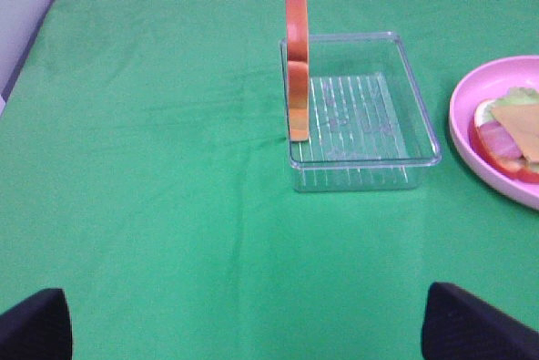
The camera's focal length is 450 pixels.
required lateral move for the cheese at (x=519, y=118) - right
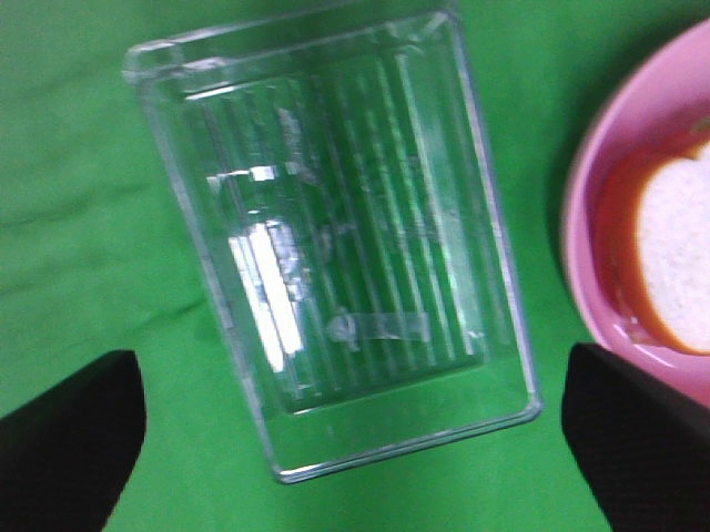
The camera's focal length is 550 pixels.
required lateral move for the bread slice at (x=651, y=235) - right
